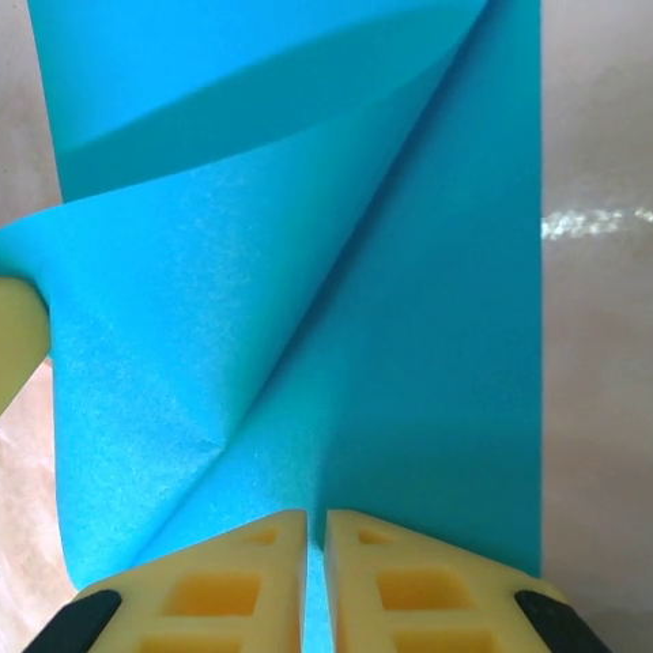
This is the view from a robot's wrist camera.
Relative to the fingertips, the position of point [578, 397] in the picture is higher.
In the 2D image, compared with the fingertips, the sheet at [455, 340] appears higher.
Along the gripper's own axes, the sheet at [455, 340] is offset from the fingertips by 17 millimetres to the right, 41 millimetres up and 6 millimetres back.
